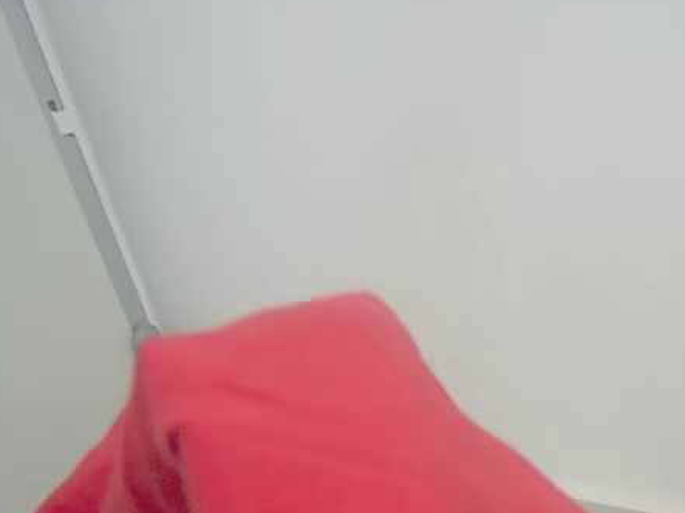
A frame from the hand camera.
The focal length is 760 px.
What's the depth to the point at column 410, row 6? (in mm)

669 mm

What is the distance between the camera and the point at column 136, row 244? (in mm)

995 mm

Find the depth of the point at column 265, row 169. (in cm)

82.9 cm

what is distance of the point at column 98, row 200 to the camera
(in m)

0.965 m

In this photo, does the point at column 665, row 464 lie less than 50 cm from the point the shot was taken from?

no

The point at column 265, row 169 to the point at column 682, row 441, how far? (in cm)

49.9 cm

